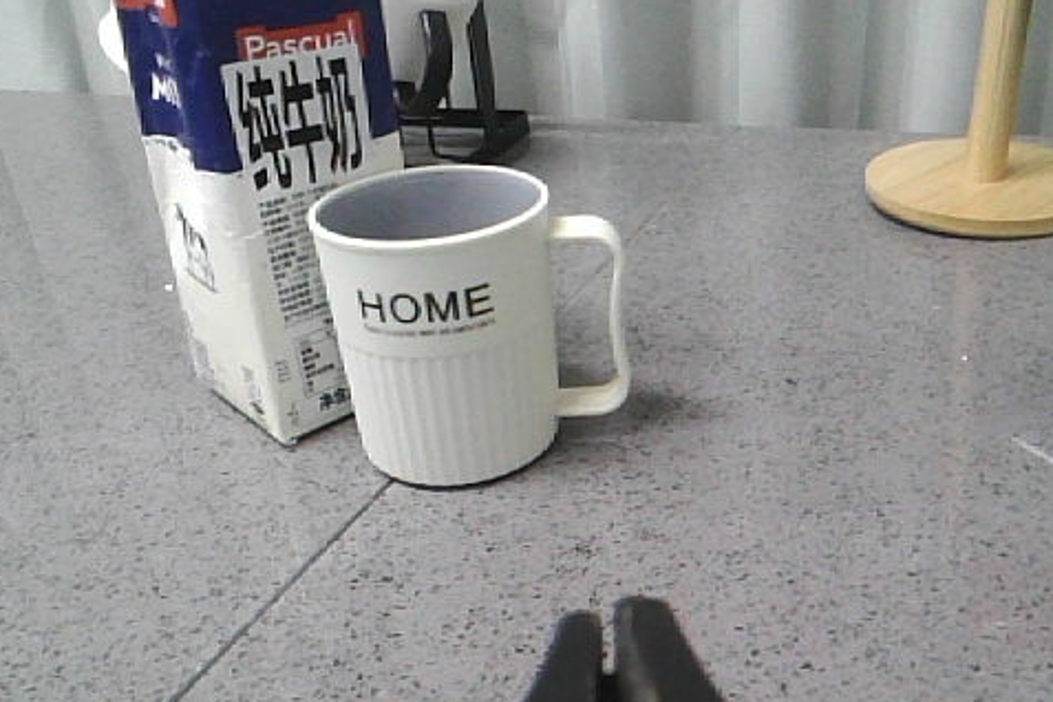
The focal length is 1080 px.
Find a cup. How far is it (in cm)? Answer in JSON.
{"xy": [433, 254], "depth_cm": 34.6}
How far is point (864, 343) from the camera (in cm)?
47.4
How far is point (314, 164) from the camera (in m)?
0.387
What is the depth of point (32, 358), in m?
0.515
